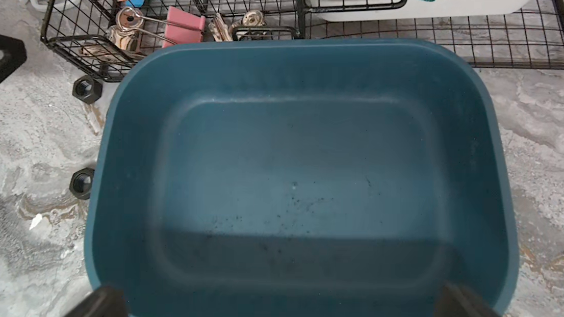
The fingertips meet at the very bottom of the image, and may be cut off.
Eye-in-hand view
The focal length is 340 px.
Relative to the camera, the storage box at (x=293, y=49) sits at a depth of 9 inches.
